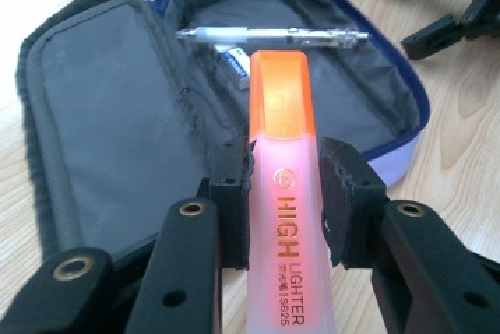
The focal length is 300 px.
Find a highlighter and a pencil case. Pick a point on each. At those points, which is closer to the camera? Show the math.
Highlighter: at (288, 282), depth ≈ 8.3 cm
Pencil case: at (136, 105), depth ≈ 18.3 cm
Depths: 8.3 < 18.3
Closer to the camera: highlighter
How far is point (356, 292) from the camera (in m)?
0.166
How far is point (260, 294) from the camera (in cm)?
8.3
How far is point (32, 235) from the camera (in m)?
0.169
